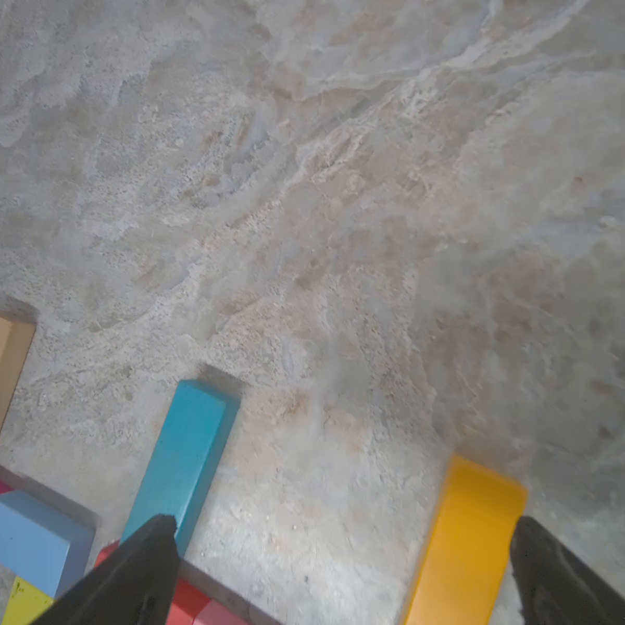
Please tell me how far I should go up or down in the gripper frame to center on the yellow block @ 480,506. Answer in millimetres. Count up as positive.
-35
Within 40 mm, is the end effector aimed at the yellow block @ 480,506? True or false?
False
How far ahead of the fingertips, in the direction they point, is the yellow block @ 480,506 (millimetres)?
35
